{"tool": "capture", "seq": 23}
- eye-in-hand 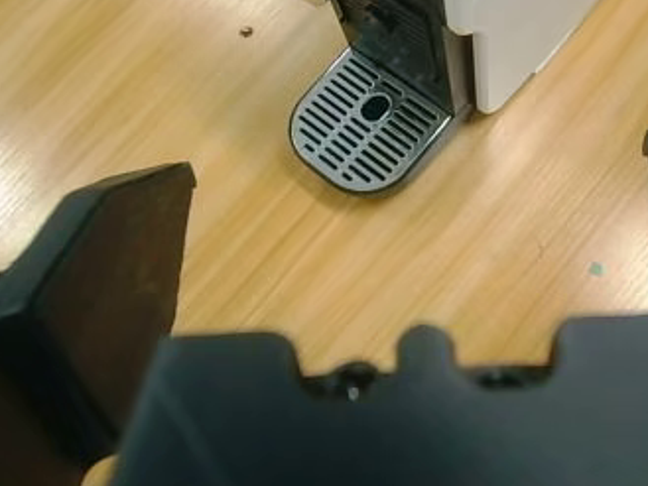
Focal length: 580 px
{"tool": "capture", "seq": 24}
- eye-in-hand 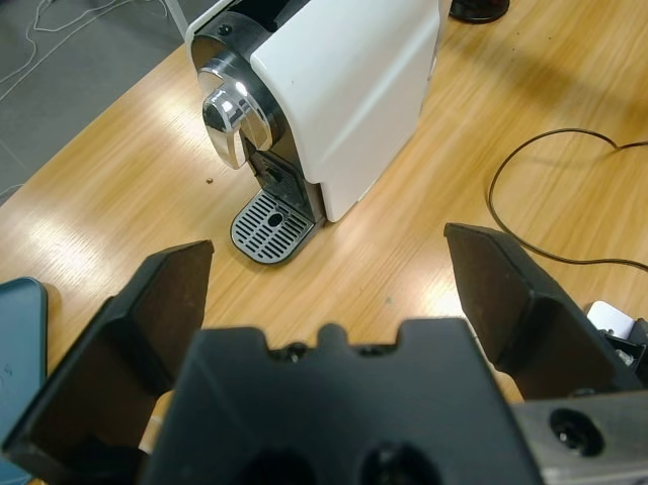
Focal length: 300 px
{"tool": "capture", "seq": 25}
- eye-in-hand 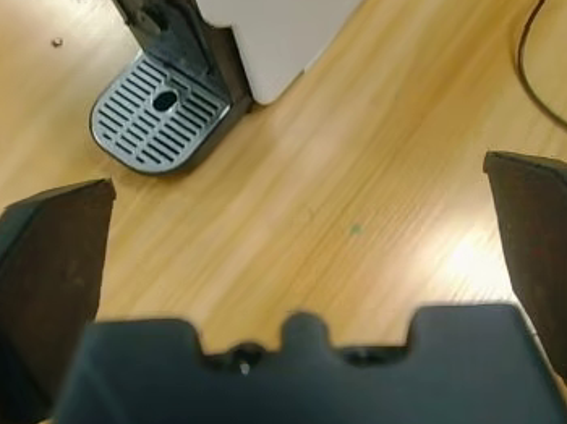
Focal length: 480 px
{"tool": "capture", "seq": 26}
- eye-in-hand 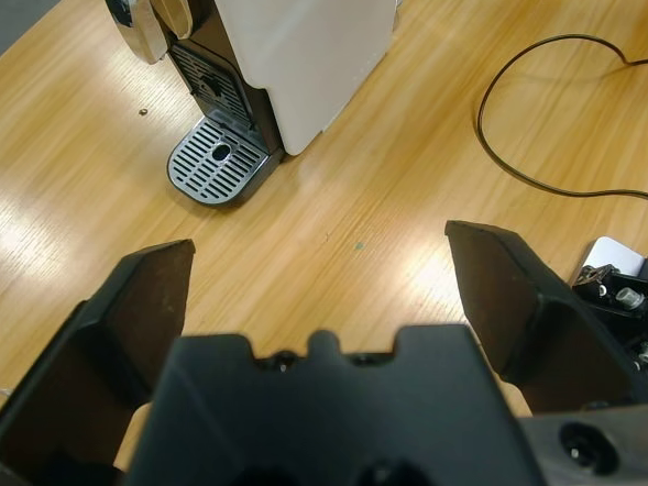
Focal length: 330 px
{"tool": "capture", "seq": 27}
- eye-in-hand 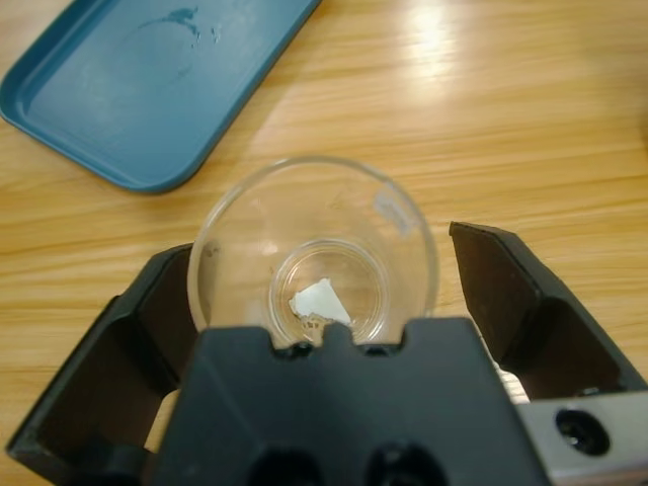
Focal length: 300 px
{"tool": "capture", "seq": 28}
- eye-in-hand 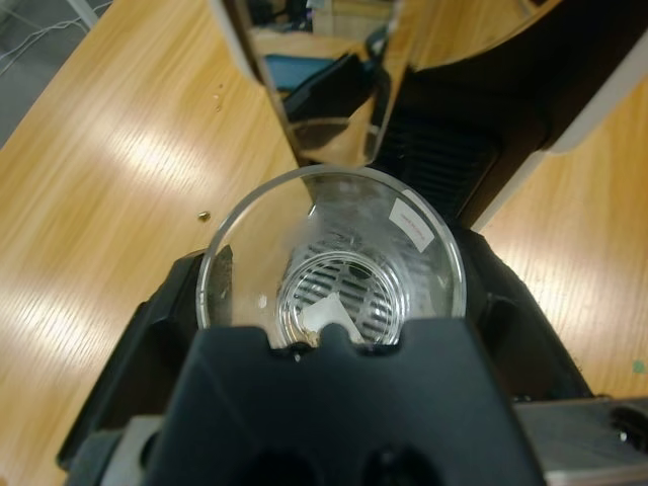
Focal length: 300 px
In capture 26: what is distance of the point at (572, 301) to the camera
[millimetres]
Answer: It's about 72 mm away.
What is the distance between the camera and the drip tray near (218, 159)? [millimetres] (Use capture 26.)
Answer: It's 319 mm away.
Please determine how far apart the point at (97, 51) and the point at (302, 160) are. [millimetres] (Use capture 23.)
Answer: That's roughly 196 mm.
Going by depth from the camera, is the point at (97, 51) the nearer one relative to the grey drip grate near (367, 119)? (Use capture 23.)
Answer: Nope.
